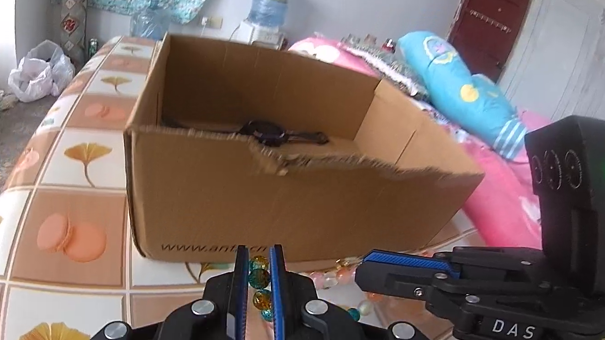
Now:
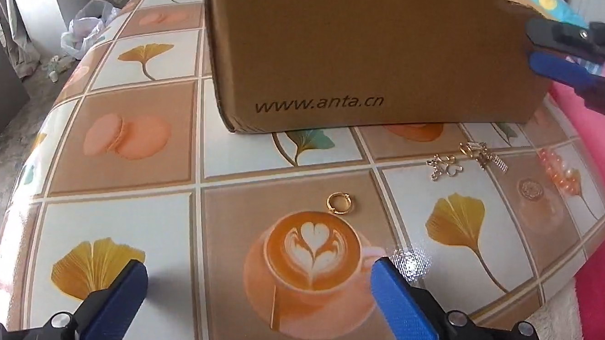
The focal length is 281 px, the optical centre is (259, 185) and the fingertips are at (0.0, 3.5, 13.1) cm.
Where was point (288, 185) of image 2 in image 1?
[194, 297]
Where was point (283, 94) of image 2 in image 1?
[183, 240]
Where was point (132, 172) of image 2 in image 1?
[77, 272]
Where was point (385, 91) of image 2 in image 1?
[269, 242]
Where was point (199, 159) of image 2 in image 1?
[128, 270]
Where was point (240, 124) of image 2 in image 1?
[150, 255]
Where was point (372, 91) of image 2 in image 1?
[256, 242]
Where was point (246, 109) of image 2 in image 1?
[154, 247]
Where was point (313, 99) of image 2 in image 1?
[206, 245]
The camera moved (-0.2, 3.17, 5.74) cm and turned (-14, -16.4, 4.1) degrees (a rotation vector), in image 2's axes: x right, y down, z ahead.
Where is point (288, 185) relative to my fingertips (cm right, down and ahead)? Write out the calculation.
In image 1: (194, 297)
Lens distortion: too large to triangulate
Estimated depth ~ 14.2 cm
Right of the camera = (x - centre x) * depth / focal length = (288 - 259) * 14.2 / 281 = 1.5 cm
Down from the camera = (y - centre y) * depth / focal length = (185 - 185) * 14.2 / 281 = 0.0 cm
From the fingertips = (right, down, depth) - fingertips = (1.5, 0.0, 14.2) - (0.0, 3.5, 13.1) = (1.5, -3.5, 1.1) cm
Would the fingertips close on that exact spot? no
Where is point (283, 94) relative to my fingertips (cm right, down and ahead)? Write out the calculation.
In image 1: (183, 240)
Lens distortion: too large to triangulate
Estimated depth ~ 14.3 cm
Right of the camera ~ 1.3 cm
Down from the camera ~ -4.8 cm
From the fingertips = (right, down, depth) - fingertips = (1.3, -4.8, 14.3) - (0.0, 3.5, 13.1) = (1.3, -8.3, 1.2) cm
Would the fingertips close on that exact spot? no
